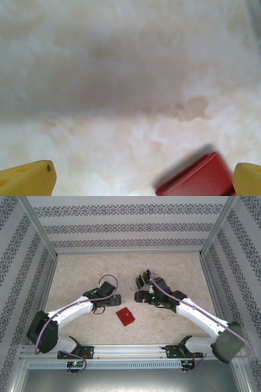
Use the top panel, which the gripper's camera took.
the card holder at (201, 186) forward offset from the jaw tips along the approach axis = 5.7 centimeters
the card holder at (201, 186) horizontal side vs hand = Right
